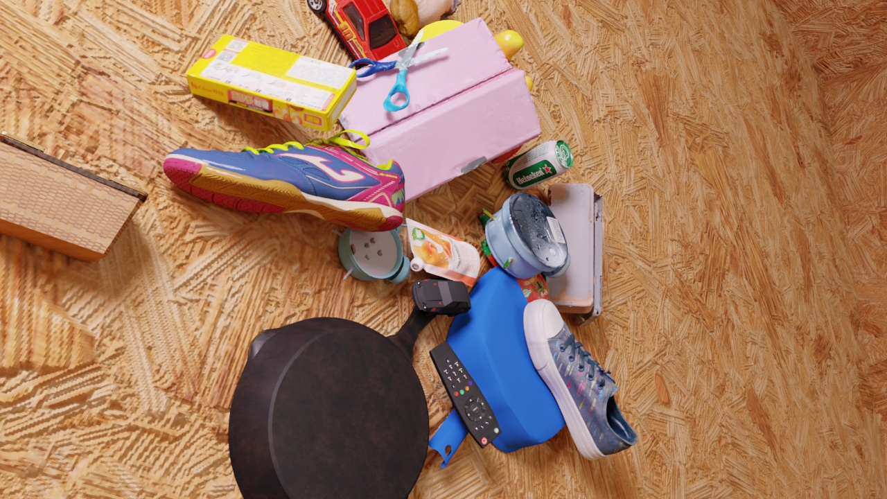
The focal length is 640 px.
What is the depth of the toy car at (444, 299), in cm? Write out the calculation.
Edge pixels: (412, 296), (469, 298)
Physical span across the line of sight ≈ 6.7 cm
Apparent span = √((469 - 412)² + (298 - 296)²) = 57 px
Depth = focal length · physical span / apparent span = 640 · 6.7 / 57 = 75.2 cm
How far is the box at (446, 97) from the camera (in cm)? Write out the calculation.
Edge pixels: (341, 124), (510, 42)
Physical span across the line of sight ≈ 22.9 cm
Apparent span = √((510 - 341)² + (124 - 42)²) = 188 px
Depth = focal length · physical span / apparent span = 640 · 22.9 / 188 = 78.0 cm
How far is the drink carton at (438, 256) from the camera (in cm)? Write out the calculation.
Edge pixels: (408, 240), (479, 270)
Physical span across the line of sight ≈ 9.6 cm
Apparent span = √((479 - 408)² + (270 - 240)²) = 77 px
Depth = focal length · physical span / apparent span = 640 · 9.6 / 77 = 79.8 cm
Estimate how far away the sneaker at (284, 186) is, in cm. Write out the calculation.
Edge pixels: (165, 157), (404, 195)
Physical span across the line of sight ≈ 24.4 cm
Apparent span = √((404 - 165)² + (195 - 157)²) = 242 px
Depth = focal length · physical span / apparent span = 640 · 24.4 / 242 = 64.5 cm
